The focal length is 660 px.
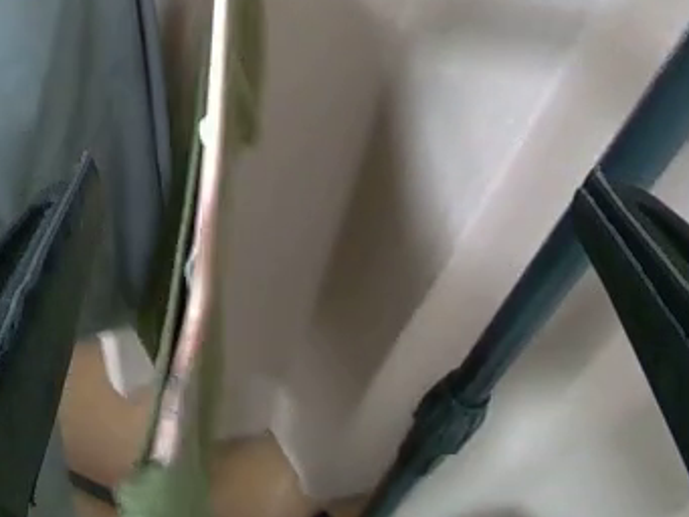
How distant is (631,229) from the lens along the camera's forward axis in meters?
0.138

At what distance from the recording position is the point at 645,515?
83.4 cm

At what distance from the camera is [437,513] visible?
3.366 feet

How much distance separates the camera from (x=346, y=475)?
3.320ft

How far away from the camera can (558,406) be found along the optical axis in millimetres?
718

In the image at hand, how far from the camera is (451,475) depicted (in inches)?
36.13

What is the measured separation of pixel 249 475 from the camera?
1039 millimetres

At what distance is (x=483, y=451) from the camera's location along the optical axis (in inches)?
32.77

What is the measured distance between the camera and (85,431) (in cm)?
105.3
